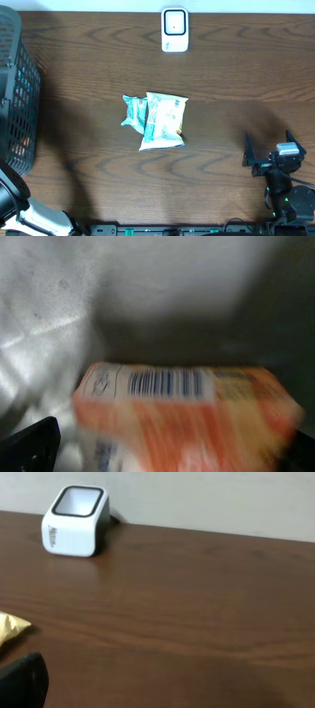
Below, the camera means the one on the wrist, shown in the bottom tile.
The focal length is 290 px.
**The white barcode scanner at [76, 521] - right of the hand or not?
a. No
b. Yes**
a. No

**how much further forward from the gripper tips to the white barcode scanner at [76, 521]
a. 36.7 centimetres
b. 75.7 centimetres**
a. 36.7 centimetres

